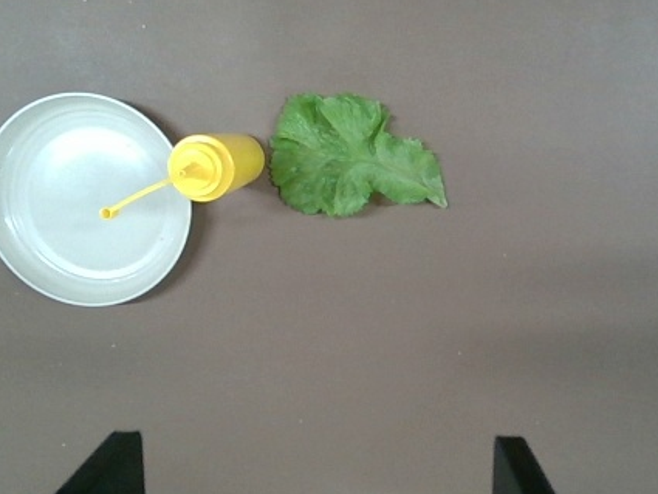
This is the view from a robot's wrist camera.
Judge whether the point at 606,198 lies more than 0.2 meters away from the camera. Yes
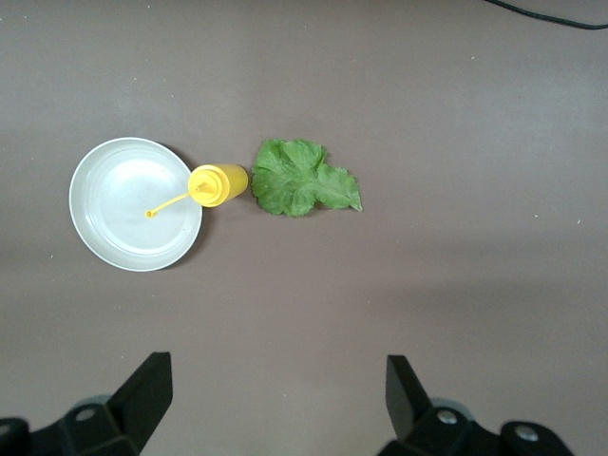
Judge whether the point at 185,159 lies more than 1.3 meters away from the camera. No
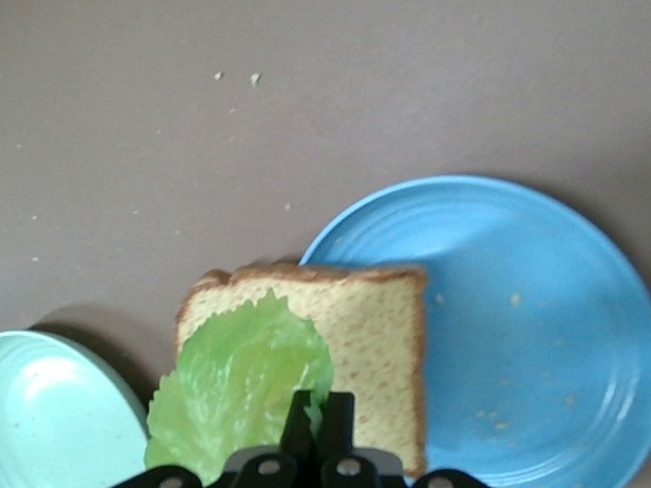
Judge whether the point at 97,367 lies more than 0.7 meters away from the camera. No
